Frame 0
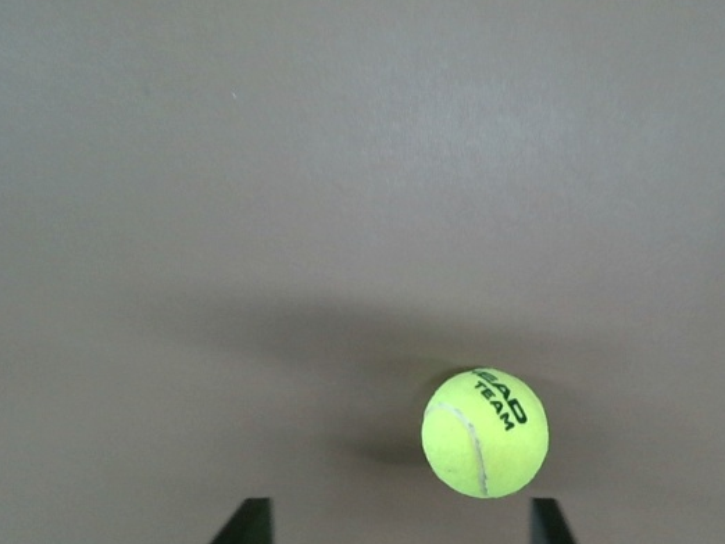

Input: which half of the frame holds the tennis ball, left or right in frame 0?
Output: Right
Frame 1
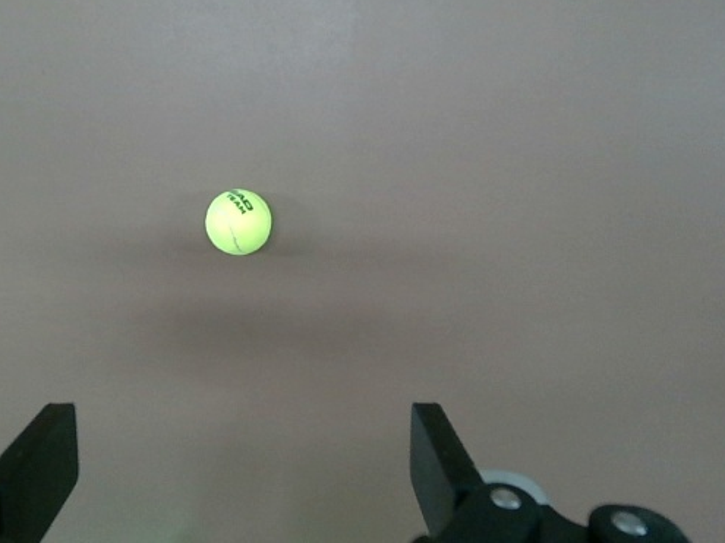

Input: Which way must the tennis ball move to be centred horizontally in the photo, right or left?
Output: Right
